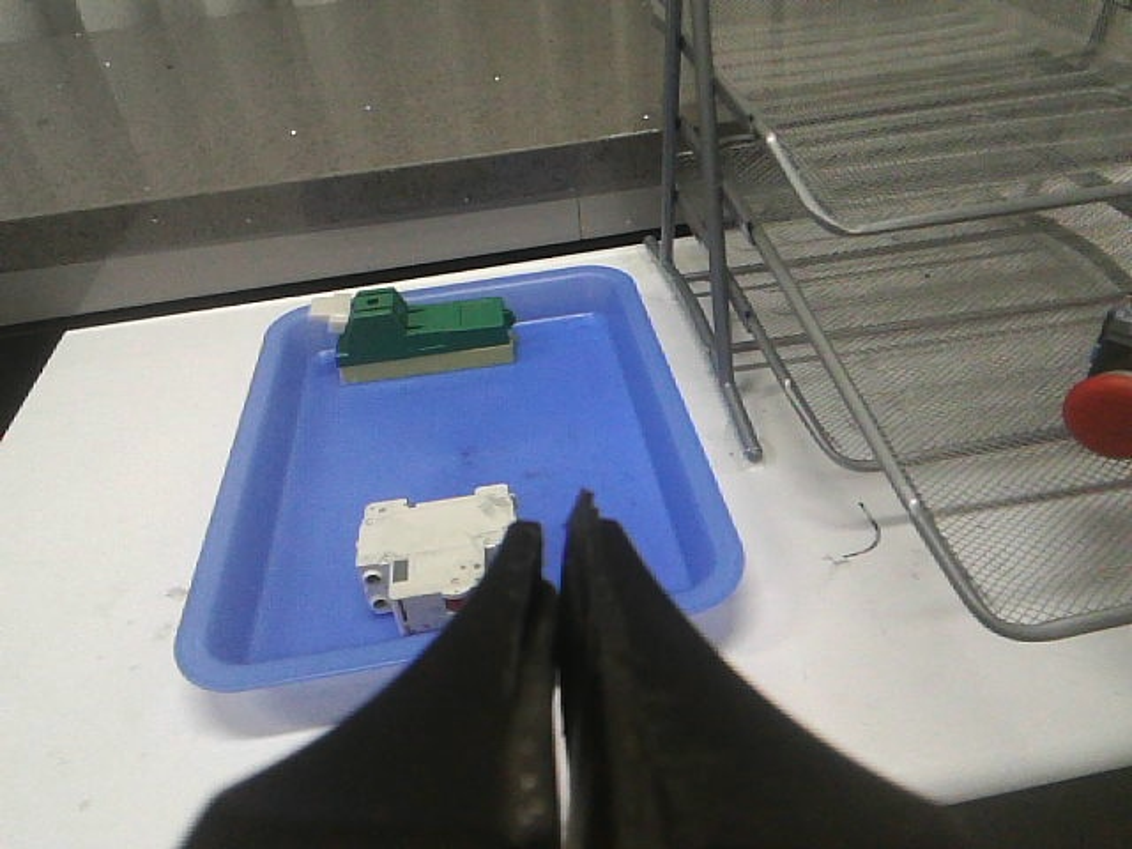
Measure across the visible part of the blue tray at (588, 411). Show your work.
Physical span ~ 25.7 cm
Edge pixels: (215, 509), (691, 425)
Apparent span = sqrt((691 - 215)**2 + (509 - 425)**2) = 483 px
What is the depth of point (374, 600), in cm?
41.5
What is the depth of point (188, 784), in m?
0.365
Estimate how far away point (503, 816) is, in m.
0.059
